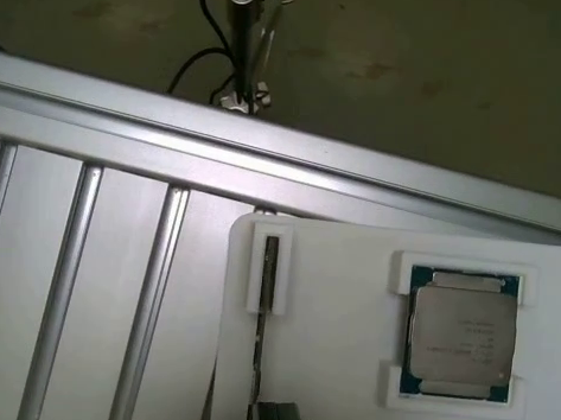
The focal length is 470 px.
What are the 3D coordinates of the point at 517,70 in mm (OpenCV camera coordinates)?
(567, -332, 1189)

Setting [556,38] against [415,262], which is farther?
[556,38]

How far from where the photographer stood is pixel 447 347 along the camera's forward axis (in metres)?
0.191

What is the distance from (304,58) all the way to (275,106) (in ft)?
0.439

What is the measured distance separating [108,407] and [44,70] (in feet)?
0.503

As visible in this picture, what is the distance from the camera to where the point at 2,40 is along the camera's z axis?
1049 millimetres

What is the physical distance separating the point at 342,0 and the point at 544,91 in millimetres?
535

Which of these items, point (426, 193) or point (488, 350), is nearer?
point (488, 350)

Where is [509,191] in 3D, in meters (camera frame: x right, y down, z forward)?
(0.104, -0.008, 0.221)

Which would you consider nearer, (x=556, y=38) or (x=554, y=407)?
(x=554, y=407)

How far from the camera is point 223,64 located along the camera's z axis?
1.101 m

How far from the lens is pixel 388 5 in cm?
117.0

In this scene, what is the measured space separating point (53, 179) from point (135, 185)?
37mm

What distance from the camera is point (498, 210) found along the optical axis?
21.9 centimetres

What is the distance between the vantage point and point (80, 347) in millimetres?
196

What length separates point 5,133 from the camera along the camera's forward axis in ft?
0.655

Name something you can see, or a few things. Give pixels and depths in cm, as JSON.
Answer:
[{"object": "ram", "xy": [257, 368], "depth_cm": 19.2}]

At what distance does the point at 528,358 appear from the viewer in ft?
0.675
